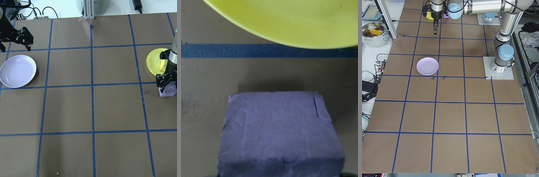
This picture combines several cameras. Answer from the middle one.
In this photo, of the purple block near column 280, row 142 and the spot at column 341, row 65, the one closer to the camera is the purple block near column 280, row 142.
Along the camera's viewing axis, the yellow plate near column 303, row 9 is 127 millimeters out.
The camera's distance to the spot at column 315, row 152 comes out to 114 millimeters.
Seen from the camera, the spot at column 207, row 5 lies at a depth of 126 millimeters.
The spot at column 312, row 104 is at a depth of 145 millimeters.
